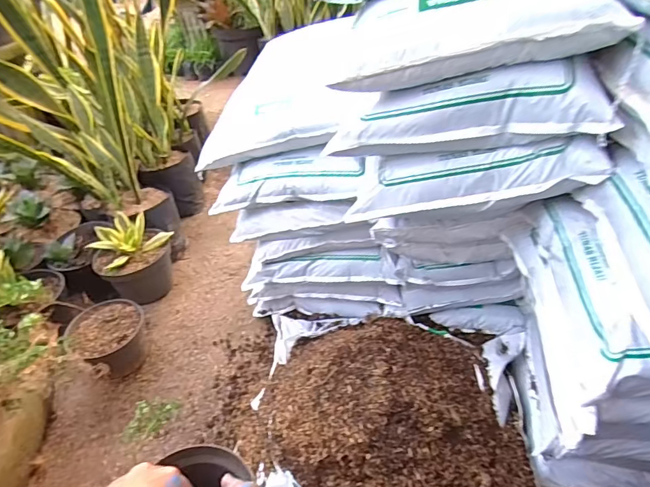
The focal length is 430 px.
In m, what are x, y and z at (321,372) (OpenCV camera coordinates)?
(-0.005, 0.203, 0.678)

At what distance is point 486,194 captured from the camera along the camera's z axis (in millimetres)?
585

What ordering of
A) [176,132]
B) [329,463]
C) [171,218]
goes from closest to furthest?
[329,463], [171,218], [176,132]

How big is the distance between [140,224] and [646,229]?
38.14 inches

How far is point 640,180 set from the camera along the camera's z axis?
1.515 ft

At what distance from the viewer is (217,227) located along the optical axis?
1.301m

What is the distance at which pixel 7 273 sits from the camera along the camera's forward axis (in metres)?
0.906

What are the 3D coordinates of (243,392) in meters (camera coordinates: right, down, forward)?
(-0.163, 0.299, 0.864)

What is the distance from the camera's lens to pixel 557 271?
54.1 centimetres

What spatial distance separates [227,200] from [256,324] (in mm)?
334

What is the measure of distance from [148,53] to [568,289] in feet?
3.934

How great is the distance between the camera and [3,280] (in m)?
0.900

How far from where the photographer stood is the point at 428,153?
1.925ft

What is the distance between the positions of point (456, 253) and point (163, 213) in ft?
2.477

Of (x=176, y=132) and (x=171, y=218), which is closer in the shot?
(x=171, y=218)

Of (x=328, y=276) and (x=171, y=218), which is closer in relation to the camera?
(x=328, y=276)

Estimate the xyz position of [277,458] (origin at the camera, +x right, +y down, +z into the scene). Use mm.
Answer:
(-73, 331, 662)

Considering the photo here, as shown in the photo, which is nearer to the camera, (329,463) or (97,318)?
(329,463)

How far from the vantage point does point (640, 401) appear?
46.7 centimetres

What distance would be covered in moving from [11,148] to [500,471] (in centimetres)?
110.1

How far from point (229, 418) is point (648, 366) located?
2.221 feet

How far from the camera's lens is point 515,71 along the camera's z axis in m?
0.499

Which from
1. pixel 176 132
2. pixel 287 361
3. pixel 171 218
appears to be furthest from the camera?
pixel 176 132
